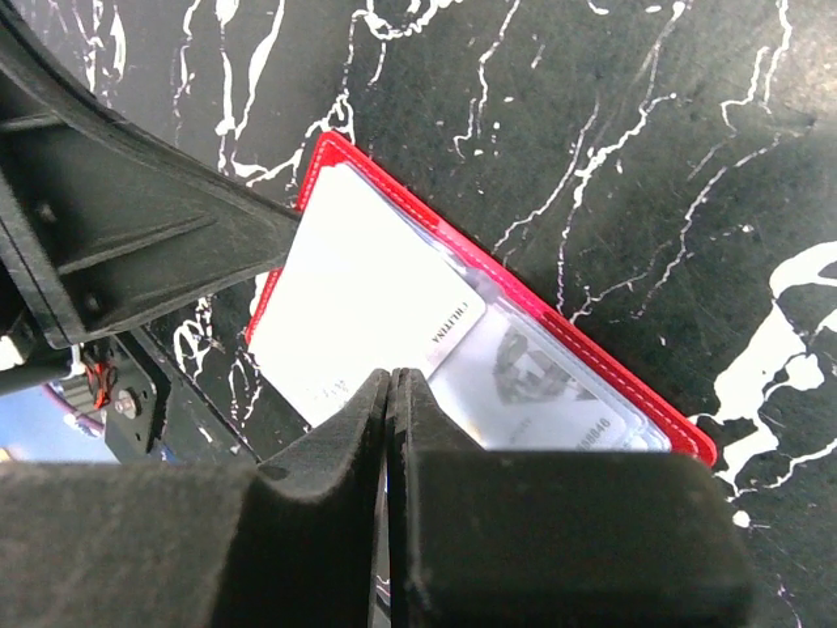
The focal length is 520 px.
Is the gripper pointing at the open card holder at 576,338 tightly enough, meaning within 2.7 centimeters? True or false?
false
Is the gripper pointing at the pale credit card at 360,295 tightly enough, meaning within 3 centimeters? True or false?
true
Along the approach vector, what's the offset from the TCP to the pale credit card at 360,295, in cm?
about 3.7 centimeters
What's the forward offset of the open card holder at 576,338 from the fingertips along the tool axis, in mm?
about 6 millimeters
